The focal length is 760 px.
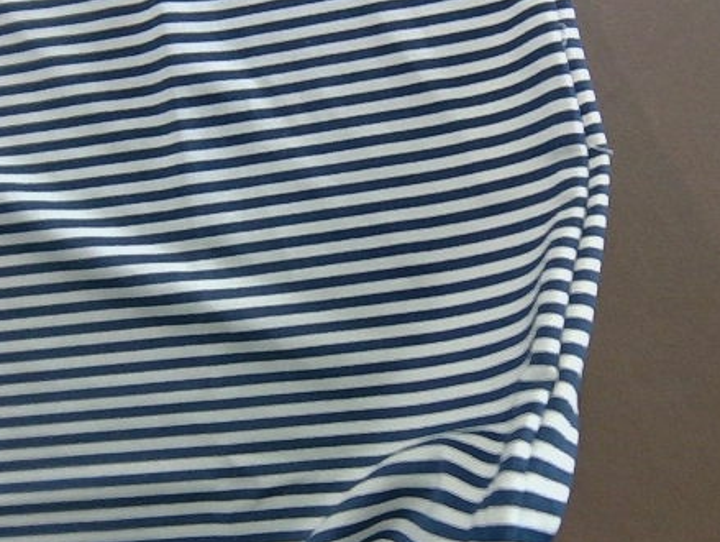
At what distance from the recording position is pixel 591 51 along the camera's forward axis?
0.672ft

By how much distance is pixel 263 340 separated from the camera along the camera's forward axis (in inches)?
8.50

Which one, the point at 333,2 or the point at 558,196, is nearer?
the point at 558,196

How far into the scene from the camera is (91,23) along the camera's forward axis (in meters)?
0.240

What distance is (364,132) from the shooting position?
219 millimetres

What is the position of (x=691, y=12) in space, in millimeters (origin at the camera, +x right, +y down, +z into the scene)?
(91, -71, 200)

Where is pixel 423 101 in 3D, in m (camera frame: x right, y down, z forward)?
(0.018, -0.049, 0.217)

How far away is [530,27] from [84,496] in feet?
0.599

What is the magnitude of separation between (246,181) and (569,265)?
96 millimetres

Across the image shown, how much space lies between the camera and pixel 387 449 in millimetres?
205

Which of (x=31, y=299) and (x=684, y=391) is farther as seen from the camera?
(x=31, y=299)

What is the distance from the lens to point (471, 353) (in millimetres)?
205

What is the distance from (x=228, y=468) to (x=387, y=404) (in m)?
0.047

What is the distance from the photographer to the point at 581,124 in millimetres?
203

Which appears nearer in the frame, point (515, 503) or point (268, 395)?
point (515, 503)

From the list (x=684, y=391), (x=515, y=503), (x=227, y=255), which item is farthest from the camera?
(x=227, y=255)

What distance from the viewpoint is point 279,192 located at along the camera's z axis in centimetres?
22.2

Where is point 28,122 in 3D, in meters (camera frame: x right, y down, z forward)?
(-0.102, -0.046, 0.241)

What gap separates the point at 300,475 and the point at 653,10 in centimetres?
16.0

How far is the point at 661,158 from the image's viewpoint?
0.200 meters

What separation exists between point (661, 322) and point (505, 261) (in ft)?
0.146

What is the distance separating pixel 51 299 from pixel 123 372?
0.031 metres

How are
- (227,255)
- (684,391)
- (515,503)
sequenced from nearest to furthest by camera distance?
(515,503)
(684,391)
(227,255)
